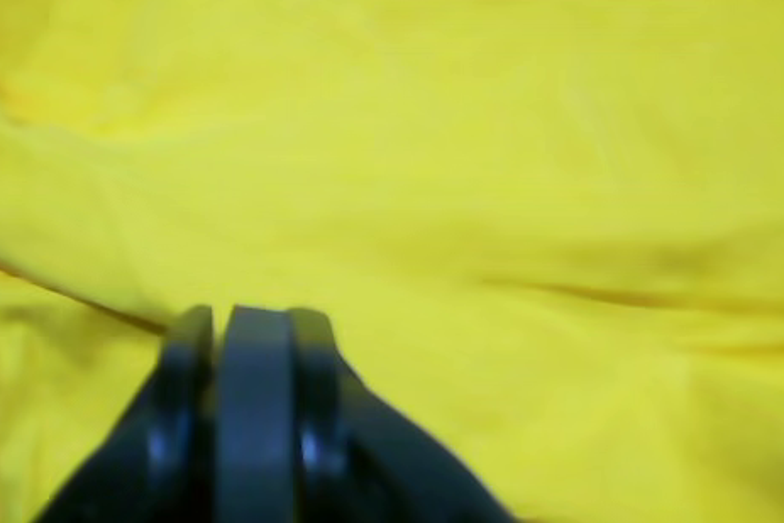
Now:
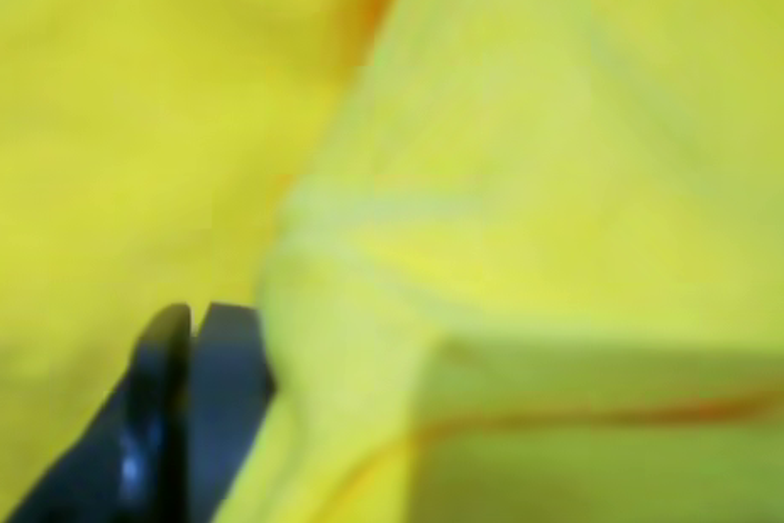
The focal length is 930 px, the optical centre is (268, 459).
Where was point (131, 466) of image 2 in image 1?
on the gripper
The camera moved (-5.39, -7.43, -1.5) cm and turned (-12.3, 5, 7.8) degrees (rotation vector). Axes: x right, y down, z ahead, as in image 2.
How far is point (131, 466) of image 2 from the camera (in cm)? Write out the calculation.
Match in image 1: it moves with the camera, so can't triangulate
Depth by eye ≈ 8.9 cm
